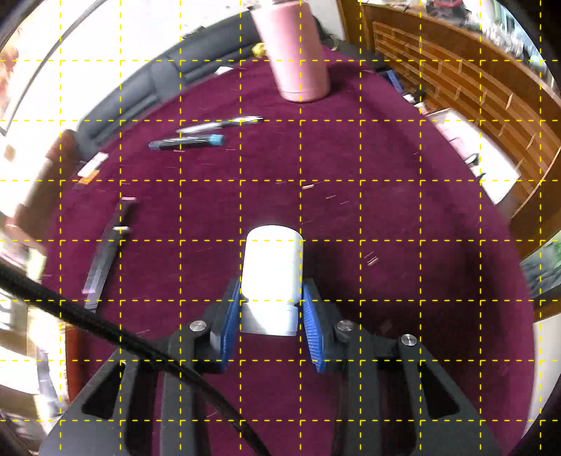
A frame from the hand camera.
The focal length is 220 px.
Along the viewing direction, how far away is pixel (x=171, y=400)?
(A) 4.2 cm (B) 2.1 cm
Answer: A
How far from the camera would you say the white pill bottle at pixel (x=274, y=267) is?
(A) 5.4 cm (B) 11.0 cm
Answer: B
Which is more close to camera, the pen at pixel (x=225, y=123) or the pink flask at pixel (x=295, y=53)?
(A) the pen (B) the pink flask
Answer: B
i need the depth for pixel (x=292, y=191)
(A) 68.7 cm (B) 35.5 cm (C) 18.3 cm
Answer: C
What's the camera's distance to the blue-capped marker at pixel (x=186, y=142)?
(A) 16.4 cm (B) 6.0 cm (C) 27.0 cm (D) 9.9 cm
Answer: C
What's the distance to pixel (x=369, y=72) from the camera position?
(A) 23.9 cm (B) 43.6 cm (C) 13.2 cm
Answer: A
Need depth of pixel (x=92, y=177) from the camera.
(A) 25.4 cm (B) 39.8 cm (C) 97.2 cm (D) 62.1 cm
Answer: B
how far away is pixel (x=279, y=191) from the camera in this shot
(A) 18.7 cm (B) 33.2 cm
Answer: A
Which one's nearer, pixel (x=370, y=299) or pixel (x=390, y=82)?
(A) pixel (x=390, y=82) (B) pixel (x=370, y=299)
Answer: B
